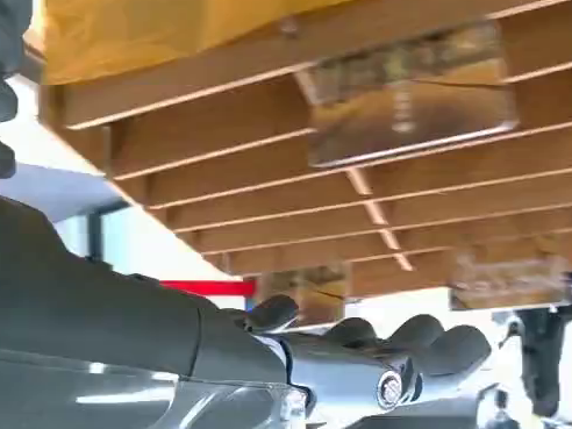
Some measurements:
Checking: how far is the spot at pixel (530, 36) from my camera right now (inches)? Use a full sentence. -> From the viewpoint of this photo, the spot at pixel (530, 36) is 5.7 inches away.
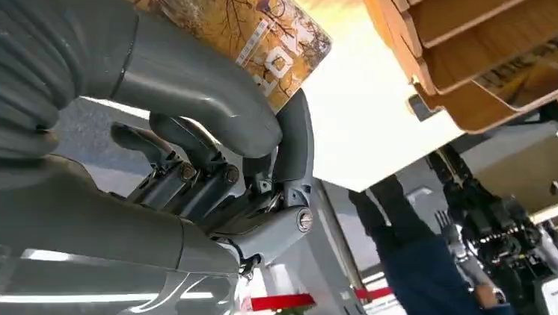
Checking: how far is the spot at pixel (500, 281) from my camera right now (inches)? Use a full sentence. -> From the viewpoint of this photo, the spot at pixel (500, 281) is 64.2 inches away.
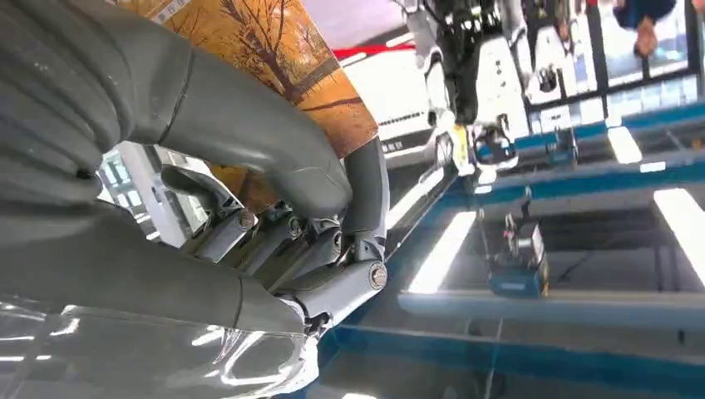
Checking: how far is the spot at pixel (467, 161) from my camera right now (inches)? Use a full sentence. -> From the viewpoint of this photo, the spot at pixel (467, 161) is 76.6 inches away.
